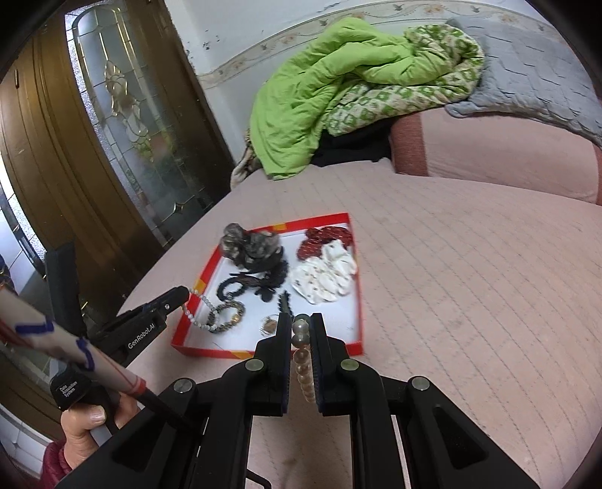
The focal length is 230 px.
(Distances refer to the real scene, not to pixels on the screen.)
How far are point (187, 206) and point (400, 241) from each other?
3.145ft

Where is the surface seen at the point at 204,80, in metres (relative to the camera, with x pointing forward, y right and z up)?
(0.842, -0.475, 0.915)

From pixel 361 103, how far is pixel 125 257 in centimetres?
100.1

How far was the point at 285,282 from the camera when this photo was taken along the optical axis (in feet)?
1.140

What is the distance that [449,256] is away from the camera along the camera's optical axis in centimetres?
29.5

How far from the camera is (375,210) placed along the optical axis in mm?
442

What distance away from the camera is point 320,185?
581mm

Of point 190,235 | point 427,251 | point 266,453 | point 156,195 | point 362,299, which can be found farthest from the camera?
point 156,195

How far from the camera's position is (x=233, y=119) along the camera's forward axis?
3.409 feet

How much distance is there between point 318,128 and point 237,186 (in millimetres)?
358

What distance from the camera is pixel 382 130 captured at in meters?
0.557

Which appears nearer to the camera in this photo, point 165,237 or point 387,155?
point 387,155

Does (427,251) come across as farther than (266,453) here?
Yes

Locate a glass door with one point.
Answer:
[124, 124]

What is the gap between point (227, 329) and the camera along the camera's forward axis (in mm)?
310

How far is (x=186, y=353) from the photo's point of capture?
0.954 feet

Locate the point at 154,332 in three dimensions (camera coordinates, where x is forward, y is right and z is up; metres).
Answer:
(0.148, -0.111, -0.057)

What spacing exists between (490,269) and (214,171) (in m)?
1.175

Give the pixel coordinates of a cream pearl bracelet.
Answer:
(304, 370)
